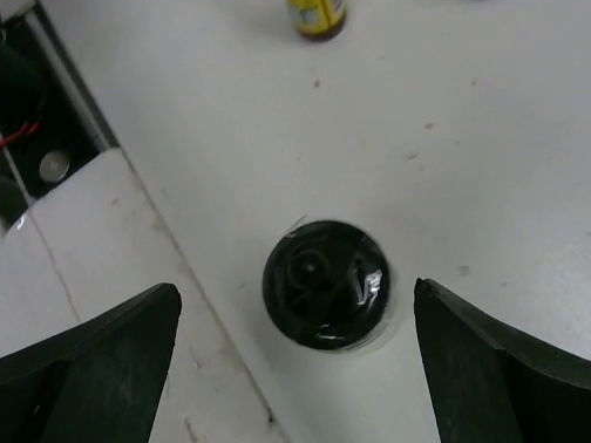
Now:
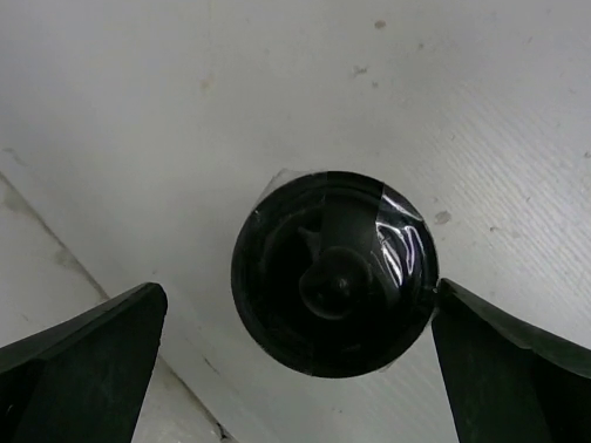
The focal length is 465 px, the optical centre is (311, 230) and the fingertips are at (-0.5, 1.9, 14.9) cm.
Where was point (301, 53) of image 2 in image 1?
[369, 142]
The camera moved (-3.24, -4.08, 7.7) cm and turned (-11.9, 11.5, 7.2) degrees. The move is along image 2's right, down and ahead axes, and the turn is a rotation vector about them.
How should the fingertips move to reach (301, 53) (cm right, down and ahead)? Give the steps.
Match in image 1: (369, 142)
Lens distortion: small
Corrected for the turn = (369, 142) rotated by (11.9, -11.5, -7.2) degrees = (257, 35)
Disparity in x = 257 - 301 = -44 px
Pixels from centre = 257 - 311 = -54 px
Depth = (focal length * move right - pixels from centre * move ahead) / disparity = (465 * (-3.24) - (-54) * 7.7) / (-44) = (-1506.6 - (-415.8)) / (-44) = -1090.8 / (-44) = 24.8 cm
Right of the camera = (x - centre x) * depth / focal length = (301 - 311) * 24.8 / 465 = -0.5 cm
Down from the camera = (y - centre y) * depth / focal length = (53 - 230) * 24.8 / 465 = -9.4 cm
From the fingertips = (right, down, depth) - fingertips = (-0.5, -9.4, 24.8) - (-0.5, 1.9, 14.9) = (0.0, -11.3, 9.9) cm
Between the fingers? no
